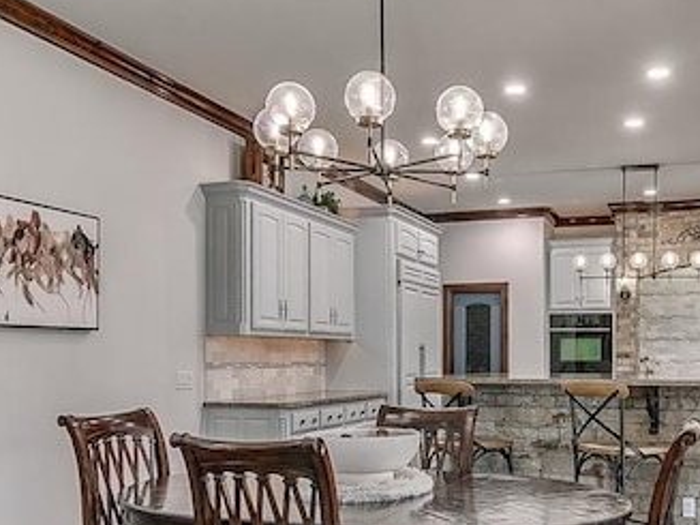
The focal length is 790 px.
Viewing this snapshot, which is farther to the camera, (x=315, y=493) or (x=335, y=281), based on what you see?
(x=335, y=281)

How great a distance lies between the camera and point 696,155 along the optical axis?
632 centimetres

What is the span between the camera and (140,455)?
3.27 metres

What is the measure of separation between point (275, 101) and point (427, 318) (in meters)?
4.39

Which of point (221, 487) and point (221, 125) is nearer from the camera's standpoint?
point (221, 487)

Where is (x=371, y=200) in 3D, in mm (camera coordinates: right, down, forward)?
(225, -566, 7519)

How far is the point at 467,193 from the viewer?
7.94m

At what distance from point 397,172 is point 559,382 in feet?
5.53

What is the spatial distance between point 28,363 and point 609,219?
22.4 feet

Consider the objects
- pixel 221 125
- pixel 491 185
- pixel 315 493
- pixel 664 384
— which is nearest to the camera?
pixel 315 493

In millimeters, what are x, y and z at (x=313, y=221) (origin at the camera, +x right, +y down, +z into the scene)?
(-246, -285, 5967)

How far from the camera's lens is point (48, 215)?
4.10 meters

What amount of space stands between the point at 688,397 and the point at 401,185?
12.5 feet

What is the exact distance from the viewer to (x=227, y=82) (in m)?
4.99

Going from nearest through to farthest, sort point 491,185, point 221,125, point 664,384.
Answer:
point 664,384 < point 221,125 < point 491,185

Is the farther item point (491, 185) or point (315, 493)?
point (491, 185)

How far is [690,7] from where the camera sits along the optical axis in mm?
3659

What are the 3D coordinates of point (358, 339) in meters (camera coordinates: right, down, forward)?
(0.09, 0.65, 6.61)

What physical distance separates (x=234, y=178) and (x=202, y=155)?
1.20ft

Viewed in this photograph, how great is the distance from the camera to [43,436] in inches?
158

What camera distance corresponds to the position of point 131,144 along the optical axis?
15.5 feet

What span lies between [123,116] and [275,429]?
2000 mm

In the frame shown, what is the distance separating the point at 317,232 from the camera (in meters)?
6.01
